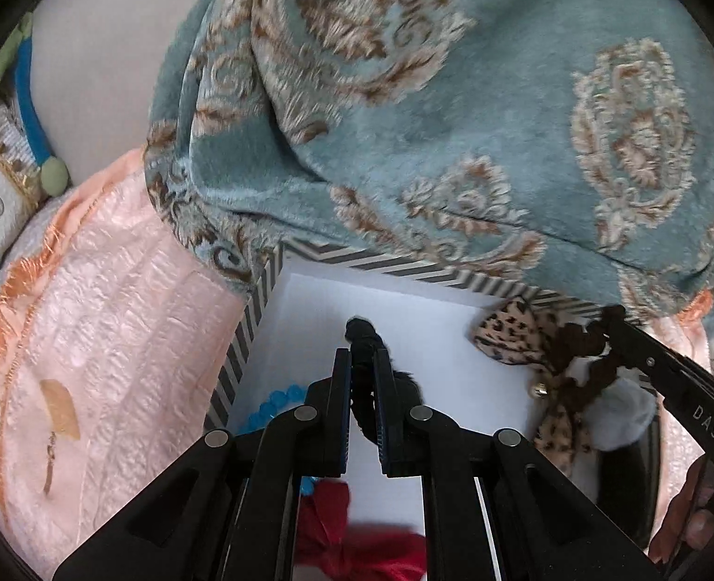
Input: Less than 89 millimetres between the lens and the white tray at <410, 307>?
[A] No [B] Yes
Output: A
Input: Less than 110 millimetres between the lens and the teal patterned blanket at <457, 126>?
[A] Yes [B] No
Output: B
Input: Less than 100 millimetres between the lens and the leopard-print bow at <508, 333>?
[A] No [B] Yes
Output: A
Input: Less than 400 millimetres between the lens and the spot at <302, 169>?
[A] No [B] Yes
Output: B
